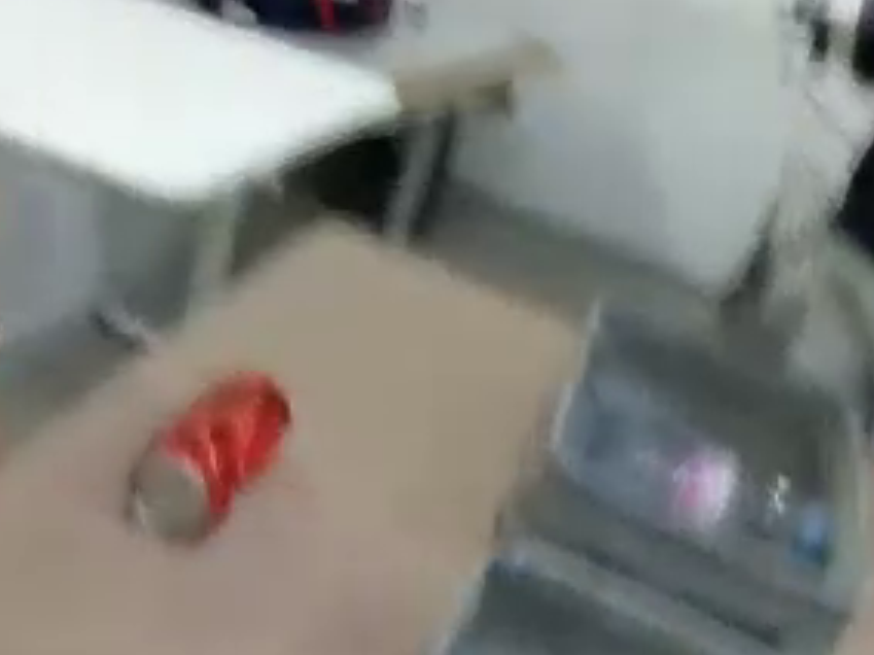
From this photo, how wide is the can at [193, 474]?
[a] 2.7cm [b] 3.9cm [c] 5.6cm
[c] 5.6cm
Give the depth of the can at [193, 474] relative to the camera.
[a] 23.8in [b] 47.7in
[a] 23.8in
